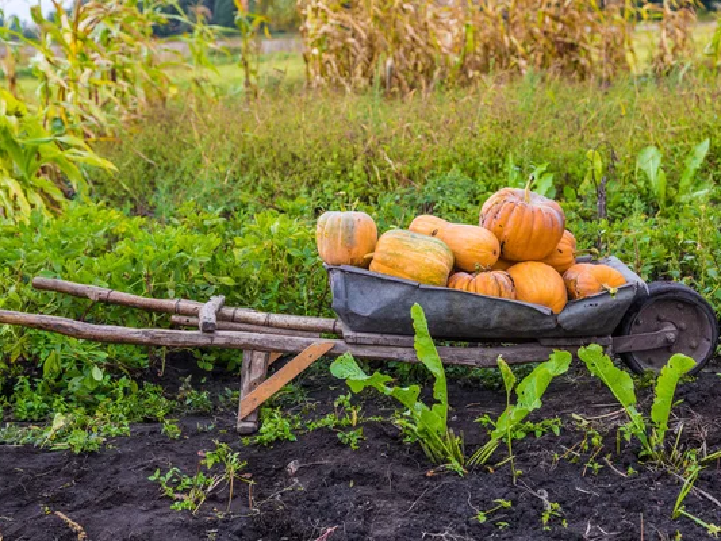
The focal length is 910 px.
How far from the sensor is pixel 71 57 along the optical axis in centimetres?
663

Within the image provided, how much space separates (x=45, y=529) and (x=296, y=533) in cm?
73

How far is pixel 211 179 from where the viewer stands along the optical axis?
595 centimetres

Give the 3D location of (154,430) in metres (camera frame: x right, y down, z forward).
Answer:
(-0.76, 0.59, 3.33)

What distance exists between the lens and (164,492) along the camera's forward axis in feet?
9.30

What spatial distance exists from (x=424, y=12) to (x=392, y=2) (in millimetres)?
394

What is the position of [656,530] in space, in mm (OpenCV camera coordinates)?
(799, 703, 2465)

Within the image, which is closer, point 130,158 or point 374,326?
point 374,326

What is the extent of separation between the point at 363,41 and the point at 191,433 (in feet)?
18.5

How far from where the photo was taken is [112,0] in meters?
7.07

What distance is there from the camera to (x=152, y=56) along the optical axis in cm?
785

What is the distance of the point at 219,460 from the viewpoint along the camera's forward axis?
303 cm

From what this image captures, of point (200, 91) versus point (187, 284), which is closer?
point (187, 284)

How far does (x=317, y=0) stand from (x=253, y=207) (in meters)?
3.69

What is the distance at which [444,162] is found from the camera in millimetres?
5863

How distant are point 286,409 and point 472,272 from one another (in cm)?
91

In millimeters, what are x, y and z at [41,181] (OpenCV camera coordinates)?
(-1903, -528, 5376)

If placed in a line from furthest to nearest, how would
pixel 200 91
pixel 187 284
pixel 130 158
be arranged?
pixel 200 91 → pixel 130 158 → pixel 187 284

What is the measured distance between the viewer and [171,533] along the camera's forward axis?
2553 millimetres

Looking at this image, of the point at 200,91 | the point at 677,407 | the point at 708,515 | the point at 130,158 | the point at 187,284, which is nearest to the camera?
the point at 708,515

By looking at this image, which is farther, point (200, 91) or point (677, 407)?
point (200, 91)

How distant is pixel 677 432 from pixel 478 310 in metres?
0.75

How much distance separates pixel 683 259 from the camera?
4.46m
